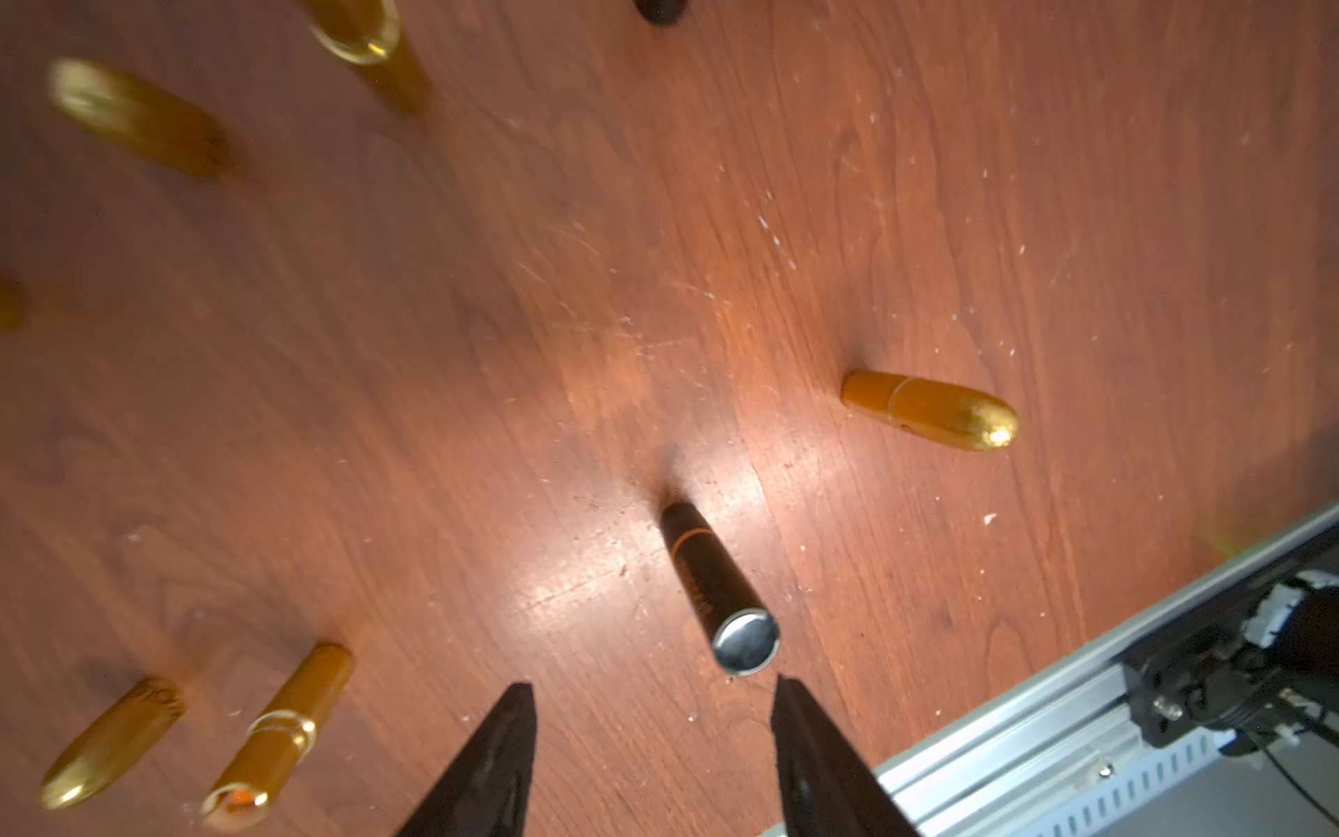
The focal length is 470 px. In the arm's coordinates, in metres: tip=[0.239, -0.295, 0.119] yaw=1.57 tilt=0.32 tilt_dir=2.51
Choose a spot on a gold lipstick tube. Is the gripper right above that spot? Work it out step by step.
Gold lipstick tube: at (281, 736)
Where the gripper would land: (611, 502)
Offset right in the image ≈ -0.113 m
Offset up in the image ≈ -0.052 m
Image right, in the arm's axes = (cos(yaw), sin(yaw)) = (cos(1.57), sin(1.57)) = (0.001, 1.000)
Image up, in the arm's axes = (-sin(yaw), cos(yaw)) = (-1.000, 0.001)
Move = offset right · image right + offset up · image up = -0.113 · (0.001, 1.000) + (-0.052) · (-1.000, 0.001) = (0.052, -0.113) m
New position = tip + move = (0.239, -0.295) + (0.052, -0.113) = (0.291, -0.408) m
Length of the move = √(0.052² + (-0.113)²) = 0.124 m
Lined up (within 0.02 m)? 0.124 ≥ 0.02, so no
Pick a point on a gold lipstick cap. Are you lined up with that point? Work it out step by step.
Gold lipstick cap: at (946, 413)
Where the gripper would land: (611, 502)
Offset right in the image ≈ 0.106 m
Offset up in the image ≈ 0.041 m
Image right, in the arm's axes = (cos(yaw), sin(yaw)) = (cos(1.57), sin(1.57)) = (0.001, 1.000)
Image up, in the arm's axes = (-sin(yaw), cos(yaw)) = (-1.000, 0.001)
Move = offset right · image right + offset up · image up = 0.106 · (0.001, 1.000) + 0.041 · (-1.000, 0.001) = (-0.041, 0.106) m
New position = tip + move = (0.239, -0.295) + (-0.041, 0.106) = (0.198, -0.189) m
Length of the move = √((-0.041)² + 0.106²) = 0.114 m
Lined up (within 0.02 m)? 0.114 ≥ 0.02, so no
